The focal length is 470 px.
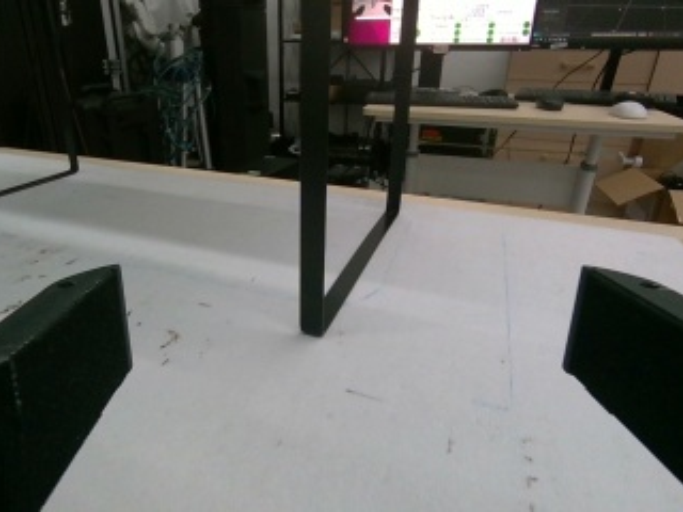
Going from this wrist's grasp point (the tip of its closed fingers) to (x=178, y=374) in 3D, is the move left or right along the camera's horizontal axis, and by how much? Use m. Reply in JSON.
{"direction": "left", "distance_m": 0.073}

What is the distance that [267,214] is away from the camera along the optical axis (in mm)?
393

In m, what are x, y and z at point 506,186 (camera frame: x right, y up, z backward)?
(0.593, 0.251, -1.730)

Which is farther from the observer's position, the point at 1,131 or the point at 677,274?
the point at 1,131

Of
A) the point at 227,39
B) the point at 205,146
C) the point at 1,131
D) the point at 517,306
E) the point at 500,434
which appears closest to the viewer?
the point at 500,434

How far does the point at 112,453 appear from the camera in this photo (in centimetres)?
16.2

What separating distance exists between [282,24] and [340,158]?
95.9 cm

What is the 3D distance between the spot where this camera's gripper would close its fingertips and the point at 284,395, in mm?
100

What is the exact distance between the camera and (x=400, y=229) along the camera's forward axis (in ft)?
1.23

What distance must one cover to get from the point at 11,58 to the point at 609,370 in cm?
232.4

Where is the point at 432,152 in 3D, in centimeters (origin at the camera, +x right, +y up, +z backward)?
(35.4, 41.0, -187.0)

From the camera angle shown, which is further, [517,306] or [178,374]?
[517,306]

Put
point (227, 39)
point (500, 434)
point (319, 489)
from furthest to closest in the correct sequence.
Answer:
point (227, 39)
point (500, 434)
point (319, 489)

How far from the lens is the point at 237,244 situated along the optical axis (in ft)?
1.10

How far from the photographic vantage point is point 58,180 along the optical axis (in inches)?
18.38

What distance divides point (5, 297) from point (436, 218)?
317mm

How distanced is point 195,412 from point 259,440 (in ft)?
0.10

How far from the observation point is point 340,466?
165 millimetres

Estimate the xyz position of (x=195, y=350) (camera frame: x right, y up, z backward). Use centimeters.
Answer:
(-7.1, -4.6, -21.8)

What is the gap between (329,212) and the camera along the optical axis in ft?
1.33

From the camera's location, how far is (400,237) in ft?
1.18

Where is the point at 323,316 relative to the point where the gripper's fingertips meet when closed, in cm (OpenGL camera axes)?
(-0.9, -2.4, -11.7)

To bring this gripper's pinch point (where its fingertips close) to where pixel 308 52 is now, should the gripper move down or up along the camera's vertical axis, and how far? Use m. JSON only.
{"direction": "up", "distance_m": 0.085}

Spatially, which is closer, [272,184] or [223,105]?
[272,184]

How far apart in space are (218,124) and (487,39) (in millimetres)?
1481

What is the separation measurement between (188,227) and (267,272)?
102 millimetres

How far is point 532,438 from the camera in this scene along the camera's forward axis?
0.18 m
